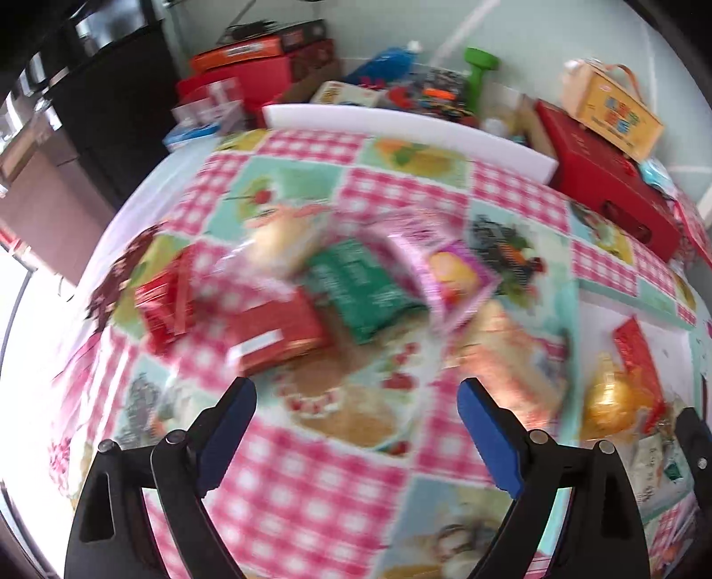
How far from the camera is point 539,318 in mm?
200

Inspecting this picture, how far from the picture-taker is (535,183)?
25.2 cm

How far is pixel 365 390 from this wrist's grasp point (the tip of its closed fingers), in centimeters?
5.6

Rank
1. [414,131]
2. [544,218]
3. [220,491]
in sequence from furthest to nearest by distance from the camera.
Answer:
[414,131] > [544,218] > [220,491]

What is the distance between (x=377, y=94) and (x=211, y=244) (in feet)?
1.227

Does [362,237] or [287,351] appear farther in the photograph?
[362,237]

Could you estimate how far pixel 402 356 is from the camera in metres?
0.190

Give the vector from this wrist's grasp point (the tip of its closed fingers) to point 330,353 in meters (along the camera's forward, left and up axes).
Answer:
(0.062, 0.017, 0.001)

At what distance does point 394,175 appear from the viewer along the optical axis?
25.4 cm

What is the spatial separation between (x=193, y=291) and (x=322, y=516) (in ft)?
0.700

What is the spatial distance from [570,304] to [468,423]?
16.4cm

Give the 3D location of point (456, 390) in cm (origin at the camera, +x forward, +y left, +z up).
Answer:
(17.9, -7.2, -6.0)

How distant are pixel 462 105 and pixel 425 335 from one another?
19.09 inches

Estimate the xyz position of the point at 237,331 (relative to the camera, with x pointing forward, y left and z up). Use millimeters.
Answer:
(174, 79, -17)

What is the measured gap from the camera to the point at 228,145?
0.289 m

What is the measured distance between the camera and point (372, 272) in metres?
0.191

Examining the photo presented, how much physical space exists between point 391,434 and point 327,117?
36.9 centimetres

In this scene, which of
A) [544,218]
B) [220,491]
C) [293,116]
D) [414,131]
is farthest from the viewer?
[293,116]

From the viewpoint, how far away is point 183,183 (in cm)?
28.3

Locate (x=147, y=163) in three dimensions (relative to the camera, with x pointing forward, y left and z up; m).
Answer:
(0.420, 0.469, 0.322)

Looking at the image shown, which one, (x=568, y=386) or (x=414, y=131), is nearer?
(x=568, y=386)

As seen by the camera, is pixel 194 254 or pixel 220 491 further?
pixel 194 254

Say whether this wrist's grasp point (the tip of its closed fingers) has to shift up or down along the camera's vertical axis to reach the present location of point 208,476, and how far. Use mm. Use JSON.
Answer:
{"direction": "down", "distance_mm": 17}

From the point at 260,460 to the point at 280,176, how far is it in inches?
10.48

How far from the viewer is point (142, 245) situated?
245mm

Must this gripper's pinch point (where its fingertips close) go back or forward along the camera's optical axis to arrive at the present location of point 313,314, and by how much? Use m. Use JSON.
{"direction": "forward", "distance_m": 0.049}

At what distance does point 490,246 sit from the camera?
0.226 metres
